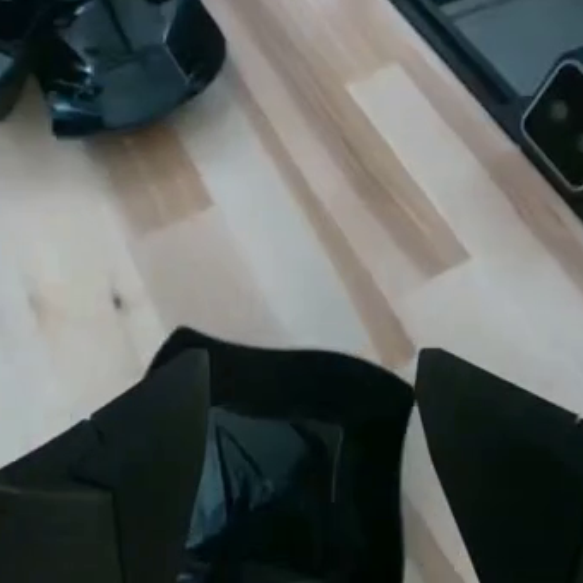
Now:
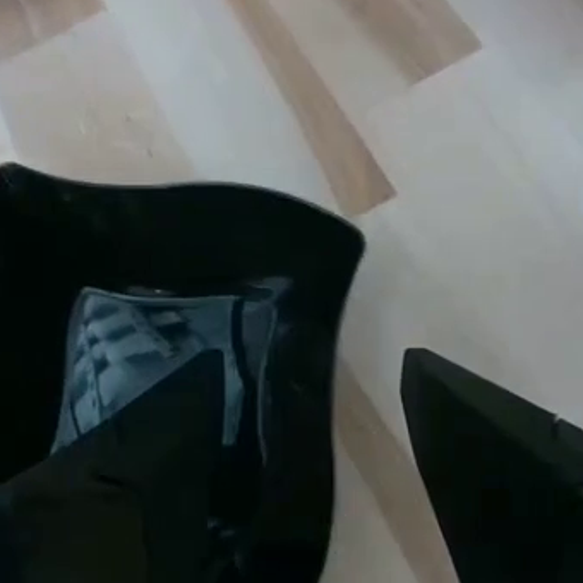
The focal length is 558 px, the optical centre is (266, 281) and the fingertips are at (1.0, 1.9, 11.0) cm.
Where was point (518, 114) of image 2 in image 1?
[495, 306]
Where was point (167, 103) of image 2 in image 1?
[263, 282]
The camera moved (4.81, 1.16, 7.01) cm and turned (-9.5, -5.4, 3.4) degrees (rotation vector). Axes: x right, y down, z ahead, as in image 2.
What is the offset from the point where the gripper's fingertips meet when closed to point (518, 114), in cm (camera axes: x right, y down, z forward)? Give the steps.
Same point in image 1: (495, 306)
Lens distortion: small
Corrected for the turn = (495, 306) rotated by (9.5, 5.4, -3.4) degrees = (560, 196)
Parallax in y = 196 - 114 = 82 px
Pixels from centre = 196 - 281 = -85 px
Depth = (focal length * move down - pixels from centre * move ahead) / parallax = (558 * 1.16 - (-85) * 7.01) / 82 = (647.28 - (-595.85)) / 82 = 1243.13 / 82 = 15.2 cm
Right of the camera = (x - centre x) * depth / focal length = (518 - 266) * 15.2 / 558 = 6.9 cm
Down from the camera = (y - centre y) * depth / focal length = (114 - 281) * 15.2 / 558 = -4.5 cm
From the fingertips = (right, down, depth) - fingertips = (6.9, -4.5, 15.2) - (1.0, 1.9, 11.0) = (5.9, -6.4, 4.2) cm
Is that point where the fingertips would close? no
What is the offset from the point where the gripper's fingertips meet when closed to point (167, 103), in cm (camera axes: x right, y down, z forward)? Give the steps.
Same point in image 1: (263, 282)
Lens distortion: small
Corrected for the turn = (263, 282) rotated by (9.5, 5.4, -3.4) degrees = (313, 187)
Parallax in x = 313 - 167 = 146 px
Pixels from centre = 313 - 266 = 47 px
Depth = (focal length * move right - pixels from centre * move ahead) / parallax = (558 * 4.81 - 47 * 7.01) / 146 = (2683.98 - 329.47) / 146 = 2354.51 / 146 = 16.1 cm
Right of the camera = (x - centre x) * depth / focal length = (167 - 266) * 16.1 / 558 = -2.9 cm
Down from the camera = (y - centre y) * depth / focal length = (103 - 281) * 16.1 / 558 = -5.1 cm
From the fingertips = (right, down, depth) - fingertips = (-2.9, -5.1, 16.1) - (1.0, 1.9, 11.0) = (-3.9, -7.0, 5.1) cm
Is that point where the fingertips would close? no
